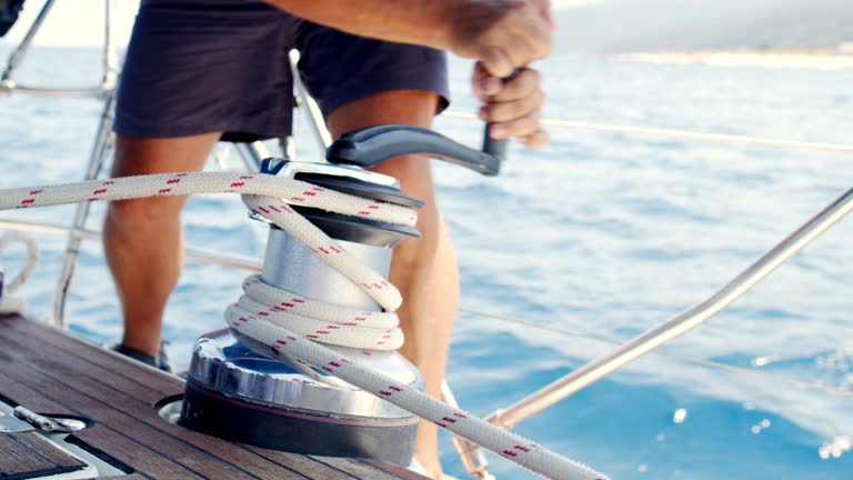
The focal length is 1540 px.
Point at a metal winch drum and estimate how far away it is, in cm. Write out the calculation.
Position in the image: (295, 269)
Endpoints: (269, 446), (399, 126)
Span in pixels = √((399 - 269)² + (446 - 126)²) = 345 px
Physical span ≈ 32.3 cm
Depth = focal length × physical span / span in pixels = 1540 × 32.3 / 345 = 144.2 cm
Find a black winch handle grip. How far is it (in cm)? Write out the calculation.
Position in the image: (403, 145)
Endpoints: (334, 142), (499, 162)
Span in pixels = √((499 - 334)² + (162 - 142)²) = 166 px
Physical span ≈ 16.1 cm
Depth = focal length × physical span / span in pixels = 1540 × 16.1 / 166 = 149.4 cm
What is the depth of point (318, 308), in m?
1.446
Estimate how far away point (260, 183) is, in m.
1.412
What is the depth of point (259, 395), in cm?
142.3
